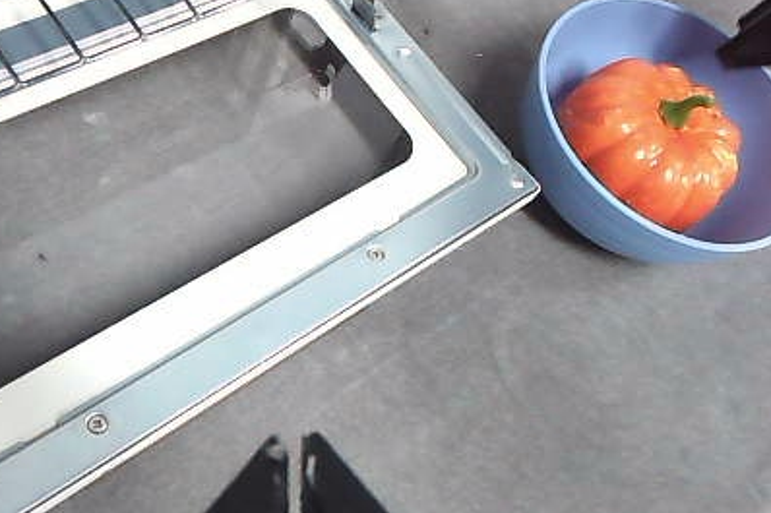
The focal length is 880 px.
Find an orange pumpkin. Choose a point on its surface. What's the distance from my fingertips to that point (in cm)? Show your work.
Where the fingertips would meet: pixel (295, 430), depth ~ 13.3 cm
Orange pumpkin: pixel (653, 134), depth ~ 37.9 cm
Ahead = object depth - fingertip depth = 37.9 - 13.3 = 24.6 cm
Right of the fingertips ~ 15.3 cm
Down from the fingertips ~ -7.8 cm
Distance = sqrt(ahead**2 + right**2 + down**2) = sqrt(24.6**2 + 15.3**2 + (-7.8)**2) = 30.0 cm
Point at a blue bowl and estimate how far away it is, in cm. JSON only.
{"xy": [615, 28], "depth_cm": 43.1}
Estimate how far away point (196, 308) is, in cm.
30.6
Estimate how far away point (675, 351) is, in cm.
40.4
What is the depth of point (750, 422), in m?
0.396
